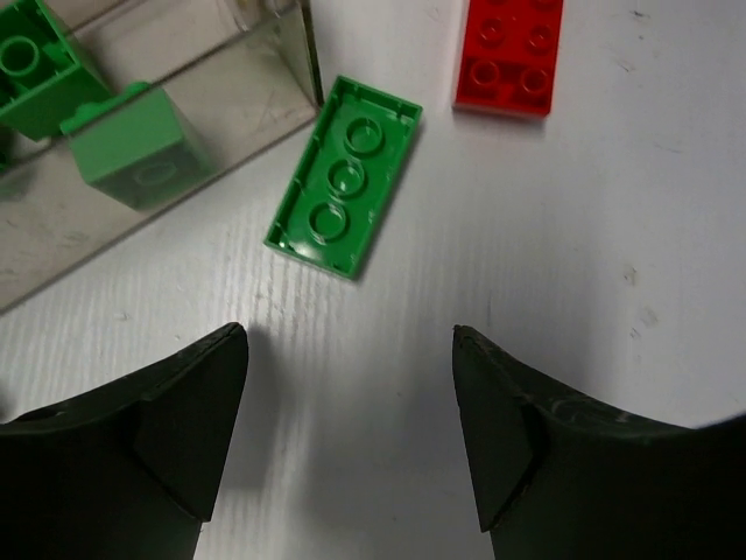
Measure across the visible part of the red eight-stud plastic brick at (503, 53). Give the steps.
True size ≈ 3.0 cm
Endpoints: (463, 49), (554, 59)
Size in the image = √((554 − 463)² + (59 − 49)²) = 92 px
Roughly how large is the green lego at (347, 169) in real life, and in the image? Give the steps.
True size ≈ 6.3 cm
Endpoints: (309, 262), (379, 93)
Size in the image = √((379 − 309)² + (262 − 93)²) = 183 px
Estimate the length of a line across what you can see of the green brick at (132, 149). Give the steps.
True size ≈ 3.1 cm
Endpoints: (81, 175), (186, 122)
Size in the image = √((186 − 81)² + (175 − 122)²) = 118 px
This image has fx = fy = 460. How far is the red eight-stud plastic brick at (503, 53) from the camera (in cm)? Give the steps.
Depth = focal length × true size / size in the image = 460 × 3.0 / 92 = 15.0 cm
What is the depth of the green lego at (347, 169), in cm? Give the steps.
Depth = focal length × true size / size in the image = 460 × 6.3 / 183 = 15.8 cm
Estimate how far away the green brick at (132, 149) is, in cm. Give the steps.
Depth = focal length × true size / size in the image = 460 × 3.1 / 118 = 12.1 cm
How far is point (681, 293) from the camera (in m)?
0.160
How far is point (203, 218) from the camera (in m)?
0.164
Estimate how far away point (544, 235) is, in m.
0.162
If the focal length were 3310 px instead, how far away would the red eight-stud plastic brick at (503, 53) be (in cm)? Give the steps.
Depth = focal length × true size / size in the image = 3310 × 3.0 / 92 = 107.9 cm
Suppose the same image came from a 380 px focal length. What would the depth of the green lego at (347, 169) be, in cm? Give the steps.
Depth = focal length × true size / size in the image = 380 × 6.3 / 183 = 13.1 cm
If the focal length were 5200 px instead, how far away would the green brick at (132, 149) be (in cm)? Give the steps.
Depth = focal length × true size / size in the image = 5200 × 3.1 / 118 = 136.6 cm
